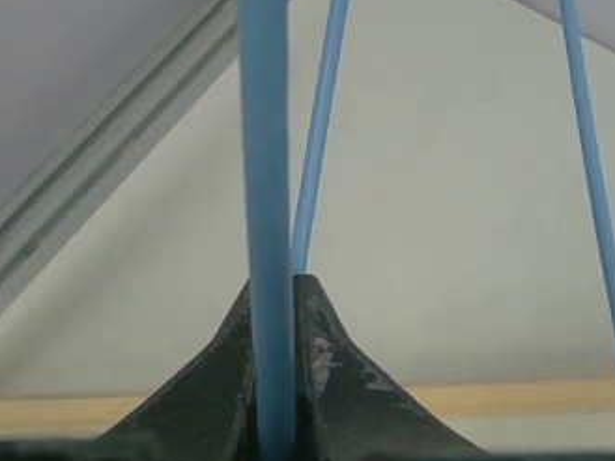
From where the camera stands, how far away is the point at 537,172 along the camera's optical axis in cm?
56.1

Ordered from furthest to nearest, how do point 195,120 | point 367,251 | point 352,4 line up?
point 352,4 > point 195,120 > point 367,251

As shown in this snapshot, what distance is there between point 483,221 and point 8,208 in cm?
32.4

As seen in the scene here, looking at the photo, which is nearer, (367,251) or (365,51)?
(367,251)

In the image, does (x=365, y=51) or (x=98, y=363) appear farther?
(x=365, y=51)

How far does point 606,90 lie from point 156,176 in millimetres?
333

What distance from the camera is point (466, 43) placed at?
1.990ft

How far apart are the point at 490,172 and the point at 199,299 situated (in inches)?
8.56

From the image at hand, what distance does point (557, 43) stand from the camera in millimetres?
610

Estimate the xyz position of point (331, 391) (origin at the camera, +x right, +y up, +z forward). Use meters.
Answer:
(0.003, -0.018, 0.092)

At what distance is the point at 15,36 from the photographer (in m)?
0.481

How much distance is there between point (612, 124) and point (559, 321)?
16.1 centimetres

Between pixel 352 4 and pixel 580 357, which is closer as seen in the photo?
pixel 580 357

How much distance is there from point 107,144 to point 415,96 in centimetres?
22.5

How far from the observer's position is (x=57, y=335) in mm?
498

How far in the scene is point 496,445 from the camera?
485 mm

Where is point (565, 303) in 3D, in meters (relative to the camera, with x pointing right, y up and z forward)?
(0.165, -0.046, 0.522)

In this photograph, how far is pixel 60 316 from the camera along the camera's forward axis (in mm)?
503

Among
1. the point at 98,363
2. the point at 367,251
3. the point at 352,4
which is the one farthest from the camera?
the point at 352,4

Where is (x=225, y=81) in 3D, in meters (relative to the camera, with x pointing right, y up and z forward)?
(-0.060, 0.109, 0.584)

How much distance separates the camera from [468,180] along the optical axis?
0.556 meters

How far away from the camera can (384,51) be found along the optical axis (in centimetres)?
60.0

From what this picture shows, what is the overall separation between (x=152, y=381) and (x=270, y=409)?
1.371 ft
